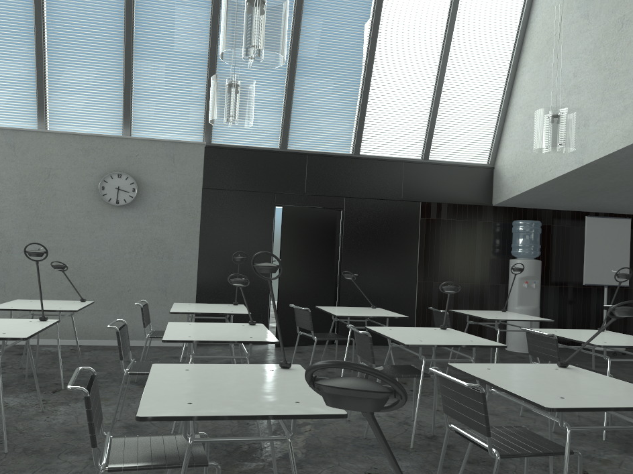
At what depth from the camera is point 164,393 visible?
2.20 metres

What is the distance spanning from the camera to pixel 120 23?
23.1 ft

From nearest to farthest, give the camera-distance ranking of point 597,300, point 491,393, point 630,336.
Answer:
point 491,393
point 630,336
point 597,300

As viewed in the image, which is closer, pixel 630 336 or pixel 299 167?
pixel 630 336

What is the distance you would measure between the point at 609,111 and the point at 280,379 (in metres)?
5.19

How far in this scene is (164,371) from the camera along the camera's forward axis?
102 inches

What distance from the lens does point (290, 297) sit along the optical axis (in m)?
7.61

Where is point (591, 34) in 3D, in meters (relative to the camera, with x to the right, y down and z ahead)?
(3.02, -2.22, 6.58)

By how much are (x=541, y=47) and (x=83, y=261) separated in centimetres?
621

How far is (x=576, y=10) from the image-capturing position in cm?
688

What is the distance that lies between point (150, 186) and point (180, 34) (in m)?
1.86

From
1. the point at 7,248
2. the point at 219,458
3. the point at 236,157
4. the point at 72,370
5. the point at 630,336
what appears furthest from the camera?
the point at 236,157

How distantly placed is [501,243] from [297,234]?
9.68 feet

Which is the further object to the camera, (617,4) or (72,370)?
(617,4)

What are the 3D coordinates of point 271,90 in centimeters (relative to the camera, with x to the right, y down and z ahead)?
(-57, -187, 759)

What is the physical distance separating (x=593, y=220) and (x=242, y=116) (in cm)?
572

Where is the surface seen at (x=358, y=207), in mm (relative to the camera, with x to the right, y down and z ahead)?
(567, -397, 8009)

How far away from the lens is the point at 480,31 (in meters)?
7.82

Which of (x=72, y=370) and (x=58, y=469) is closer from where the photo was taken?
(x=58, y=469)

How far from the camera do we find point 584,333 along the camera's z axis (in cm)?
477

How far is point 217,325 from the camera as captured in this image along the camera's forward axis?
14.0 feet

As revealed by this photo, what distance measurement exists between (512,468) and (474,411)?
4.20 ft

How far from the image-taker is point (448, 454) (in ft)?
12.1
